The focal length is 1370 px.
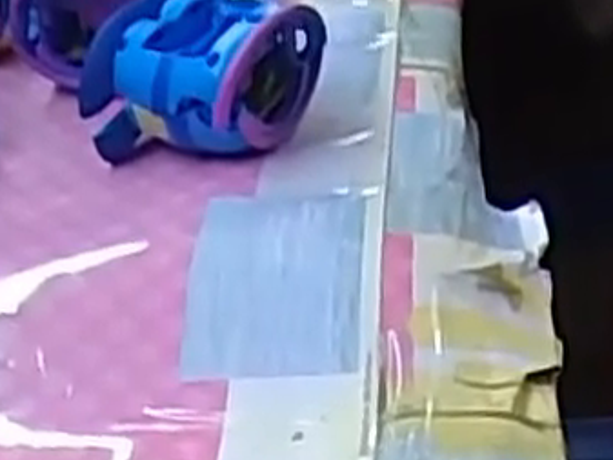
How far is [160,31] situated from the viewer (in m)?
0.629

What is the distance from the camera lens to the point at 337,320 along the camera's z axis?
0.531 meters

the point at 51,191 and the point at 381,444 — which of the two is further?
the point at 51,191

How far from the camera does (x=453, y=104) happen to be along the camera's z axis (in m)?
0.671

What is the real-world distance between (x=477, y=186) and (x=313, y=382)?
14.7 centimetres

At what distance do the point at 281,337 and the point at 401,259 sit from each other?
59 millimetres

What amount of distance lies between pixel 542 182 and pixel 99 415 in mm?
787

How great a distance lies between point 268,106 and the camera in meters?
0.670

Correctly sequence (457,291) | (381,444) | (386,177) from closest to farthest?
(381,444)
(457,291)
(386,177)

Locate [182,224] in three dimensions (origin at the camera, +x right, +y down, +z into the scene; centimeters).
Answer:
(-5.3, -0.2, 58.9)

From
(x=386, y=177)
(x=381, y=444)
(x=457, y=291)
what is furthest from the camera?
(x=386, y=177)

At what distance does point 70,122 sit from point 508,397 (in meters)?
0.276

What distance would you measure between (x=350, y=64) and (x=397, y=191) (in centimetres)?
14.6

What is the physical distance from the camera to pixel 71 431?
20.31 inches

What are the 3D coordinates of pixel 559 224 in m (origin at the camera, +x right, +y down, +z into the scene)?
(0.244, -0.005, 1.325)

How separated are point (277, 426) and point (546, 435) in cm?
9.8

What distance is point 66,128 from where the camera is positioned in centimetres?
67.1

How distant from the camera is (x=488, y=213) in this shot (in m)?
0.590

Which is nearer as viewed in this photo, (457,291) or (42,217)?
(457,291)

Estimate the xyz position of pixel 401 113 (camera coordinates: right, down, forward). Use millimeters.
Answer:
(45, -56, 660)

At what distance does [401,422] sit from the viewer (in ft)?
1.622

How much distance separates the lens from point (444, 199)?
1.931 feet

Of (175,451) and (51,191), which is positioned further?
(51,191)
